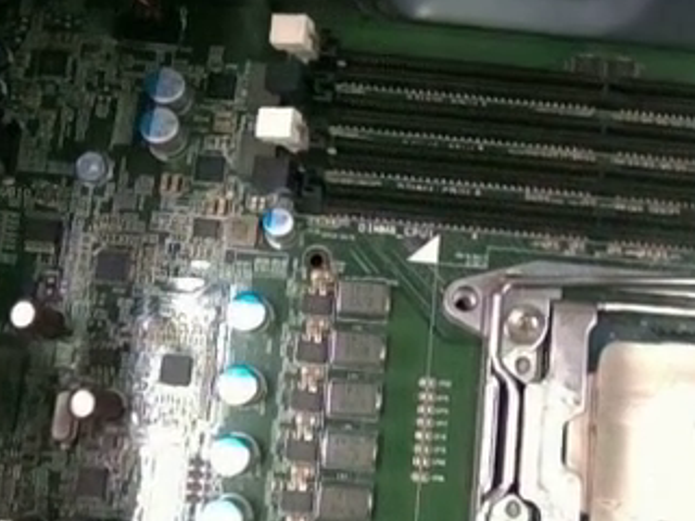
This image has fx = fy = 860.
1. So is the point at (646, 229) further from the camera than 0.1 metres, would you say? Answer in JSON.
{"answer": true}
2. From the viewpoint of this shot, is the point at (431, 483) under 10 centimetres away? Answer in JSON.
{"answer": false}
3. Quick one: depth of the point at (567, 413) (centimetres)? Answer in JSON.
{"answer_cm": 17.2}
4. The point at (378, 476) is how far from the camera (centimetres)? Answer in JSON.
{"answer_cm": 17.8}
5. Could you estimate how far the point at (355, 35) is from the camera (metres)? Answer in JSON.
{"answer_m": 0.198}
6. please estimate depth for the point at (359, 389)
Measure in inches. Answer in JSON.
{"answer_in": 6.9}
